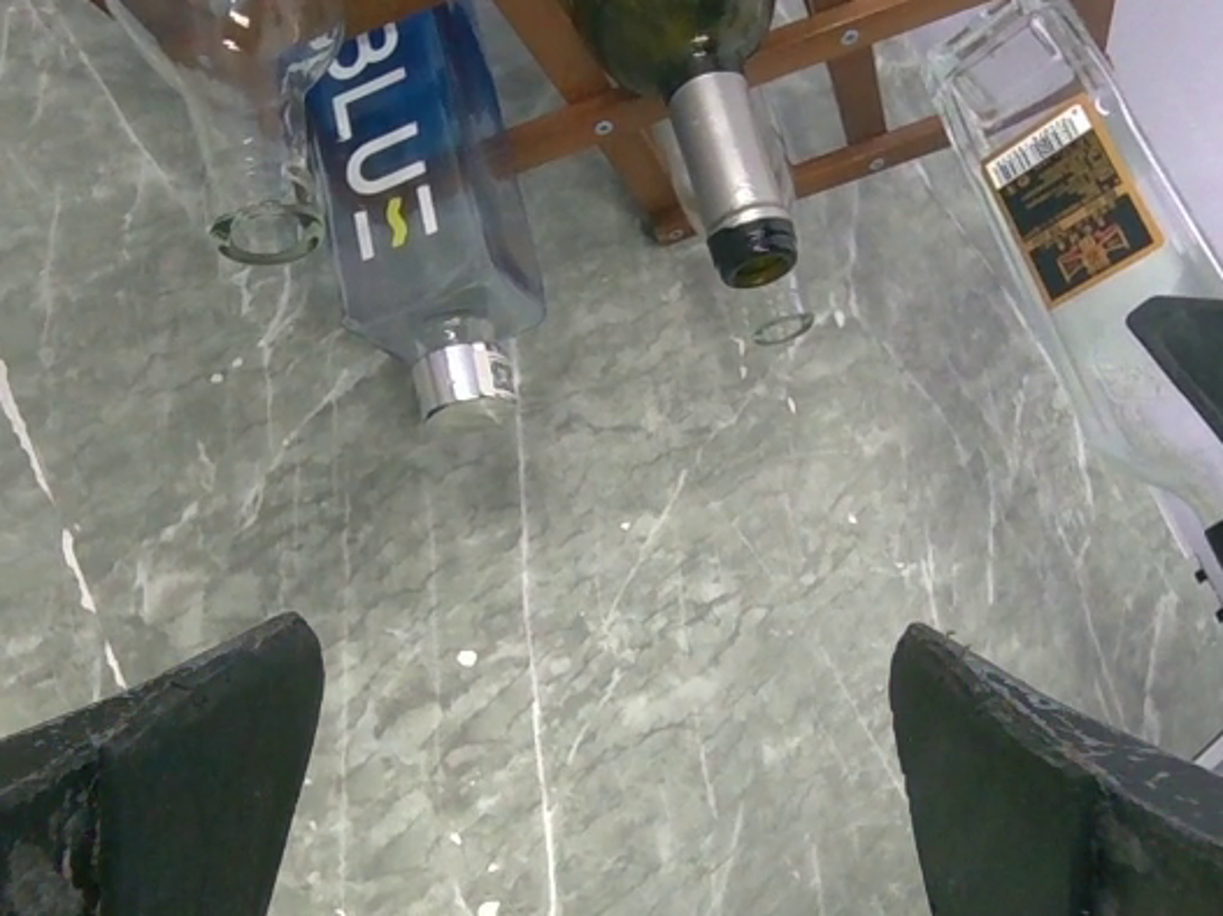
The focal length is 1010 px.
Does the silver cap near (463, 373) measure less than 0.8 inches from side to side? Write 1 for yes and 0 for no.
0
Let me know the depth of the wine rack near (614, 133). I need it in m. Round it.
0.42
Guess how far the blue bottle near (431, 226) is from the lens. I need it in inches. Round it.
13
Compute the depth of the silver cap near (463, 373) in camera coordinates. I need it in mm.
345
